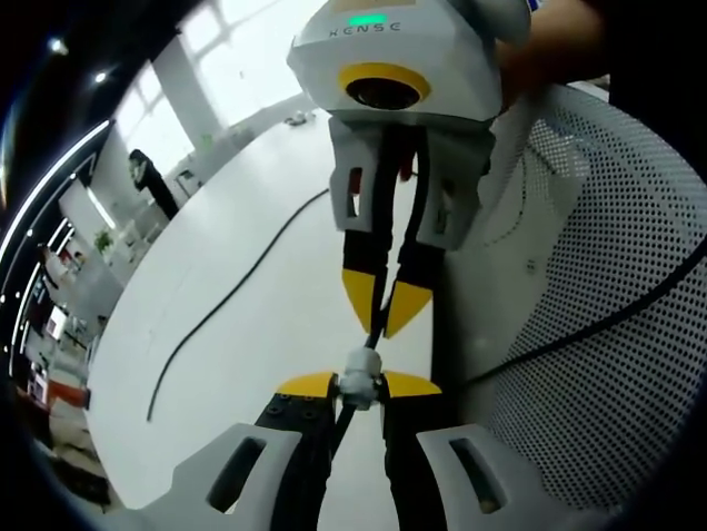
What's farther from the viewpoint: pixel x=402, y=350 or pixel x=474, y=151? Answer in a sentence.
Of pixel x=402, y=350 and pixel x=474, y=151, the more remote from the camera is pixel x=402, y=350.
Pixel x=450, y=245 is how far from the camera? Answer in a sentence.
From the viewpoint of this photo, pixel x=450, y=245 is 11 cm away.
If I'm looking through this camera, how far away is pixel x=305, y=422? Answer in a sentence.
From the lens, pixel x=305, y=422 is about 7 cm away.
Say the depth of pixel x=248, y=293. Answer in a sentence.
The distance from the camera to pixel x=248, y=293 is 36 cm.
